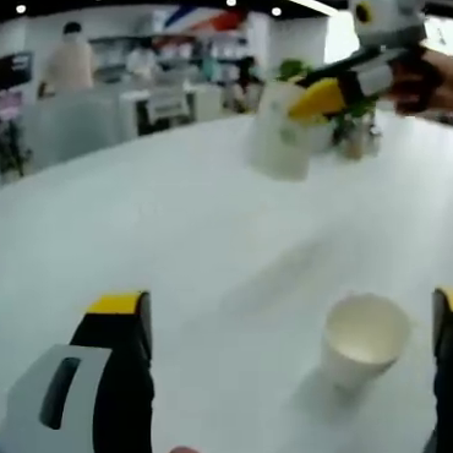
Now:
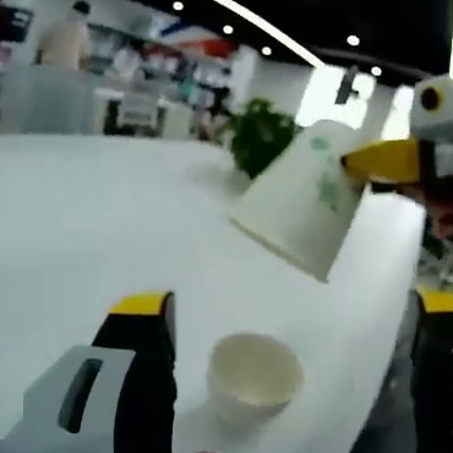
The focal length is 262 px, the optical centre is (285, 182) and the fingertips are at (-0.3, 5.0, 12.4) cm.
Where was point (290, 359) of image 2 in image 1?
[397, 312]
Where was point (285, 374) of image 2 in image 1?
[395, 327]
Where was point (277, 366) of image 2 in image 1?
[386, 322]
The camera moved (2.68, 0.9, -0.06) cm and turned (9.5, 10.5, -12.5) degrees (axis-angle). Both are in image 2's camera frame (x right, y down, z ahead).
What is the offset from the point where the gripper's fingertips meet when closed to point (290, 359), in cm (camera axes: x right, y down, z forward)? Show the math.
Same point in image 1: (397, 312)
Lens distortion: too large to triangulate
Estimated depth ~ 18.4 cm
Right of the camera ~ 0.4 cm
Down from the camera ~ 14.9 cm
Offset = (right, down, depth) - fingertips = (0.4, 14.9, 18.4) - (-0.3, 5.0, 12.4) = (0.7, 9.9, 6.0) cm
Is that point where the fingertips would close? no
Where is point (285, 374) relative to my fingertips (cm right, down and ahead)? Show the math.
Same point in image 1: (395, 327)
Lens distortion: too large to triangulate
Estimated depth ~ 16.8 cm
Right of the camera ~ 0.0 cm
Down from the camera ~ 15.3 cm
Offset = (right, down, depth) - fingertips = (0.0, 15.3, 16.8) - (-0.3, 5.0, 12.4) = (0.3, 10.3, 4.4) cm
Is that point where the fingertips would close? no
